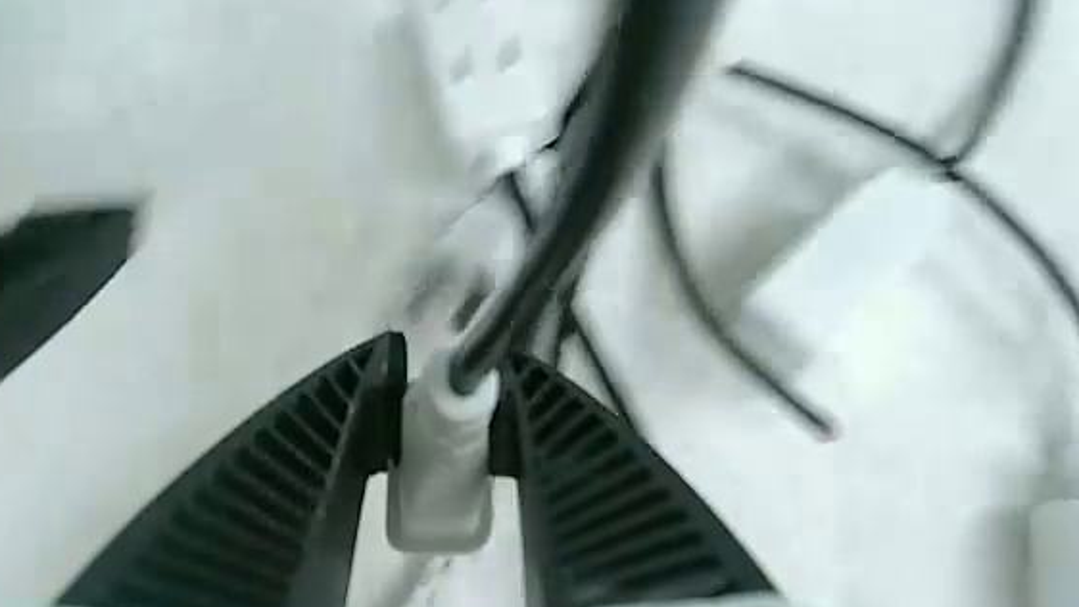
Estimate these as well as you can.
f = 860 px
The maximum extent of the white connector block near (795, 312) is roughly 5.5 centimetres.
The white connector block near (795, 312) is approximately 1.8 centimetres in width.
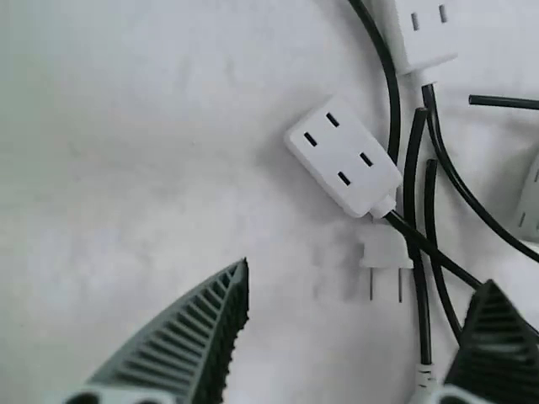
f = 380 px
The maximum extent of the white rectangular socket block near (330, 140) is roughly 5.7 centimetres.
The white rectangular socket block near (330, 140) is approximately 3.0 centimetres in width.
